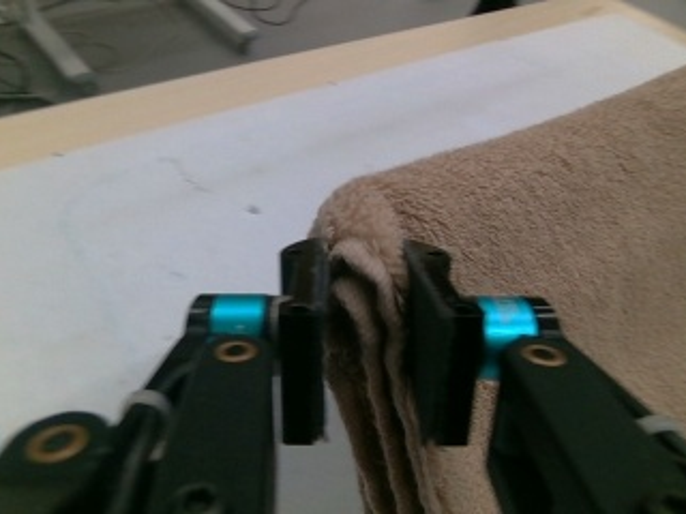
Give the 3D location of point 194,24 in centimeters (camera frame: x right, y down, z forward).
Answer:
(-54.1, -84.4, 164.2)

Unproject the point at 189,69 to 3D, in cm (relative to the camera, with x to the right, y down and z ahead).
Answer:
(-48.9, -59.8, 144.5)

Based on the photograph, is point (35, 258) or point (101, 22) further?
point (101, 22)

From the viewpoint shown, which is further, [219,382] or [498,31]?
[498,31]

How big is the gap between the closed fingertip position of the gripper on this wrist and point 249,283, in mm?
124

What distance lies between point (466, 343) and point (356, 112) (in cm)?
29.3

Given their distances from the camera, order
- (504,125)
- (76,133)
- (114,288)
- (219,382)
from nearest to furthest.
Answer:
(219,382), (114,288), (76,133), (504,125)

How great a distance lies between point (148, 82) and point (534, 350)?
1532 mm

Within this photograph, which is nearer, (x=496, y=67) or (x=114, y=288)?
(x=114, y=288)

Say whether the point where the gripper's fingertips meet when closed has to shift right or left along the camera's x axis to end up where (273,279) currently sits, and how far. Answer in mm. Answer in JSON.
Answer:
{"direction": "left", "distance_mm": 38}

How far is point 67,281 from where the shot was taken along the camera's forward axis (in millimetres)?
210

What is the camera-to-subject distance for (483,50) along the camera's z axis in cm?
44.9

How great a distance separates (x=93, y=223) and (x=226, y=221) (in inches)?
2.70

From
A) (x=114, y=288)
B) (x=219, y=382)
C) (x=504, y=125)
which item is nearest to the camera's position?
(x=219, y=382)

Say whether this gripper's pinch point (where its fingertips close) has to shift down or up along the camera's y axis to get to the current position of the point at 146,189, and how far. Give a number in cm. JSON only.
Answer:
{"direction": "up", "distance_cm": 4.5}

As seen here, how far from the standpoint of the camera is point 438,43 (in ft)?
1.468

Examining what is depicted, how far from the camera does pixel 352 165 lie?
299 millimetres

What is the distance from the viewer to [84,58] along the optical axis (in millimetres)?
1393

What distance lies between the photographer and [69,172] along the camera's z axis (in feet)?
0.836

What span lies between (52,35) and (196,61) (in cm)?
42.3

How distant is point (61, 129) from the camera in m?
0.279

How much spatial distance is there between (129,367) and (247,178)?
0.131m

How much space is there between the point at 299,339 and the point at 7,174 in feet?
0.835

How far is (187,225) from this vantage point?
24.4 centimetres

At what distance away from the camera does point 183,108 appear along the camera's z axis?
31.4 cm

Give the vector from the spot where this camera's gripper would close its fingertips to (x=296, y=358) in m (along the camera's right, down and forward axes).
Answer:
(-0.011, 0.010, -0.037)

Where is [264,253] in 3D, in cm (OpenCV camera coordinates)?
(-4.1, -0.2, 24.1)
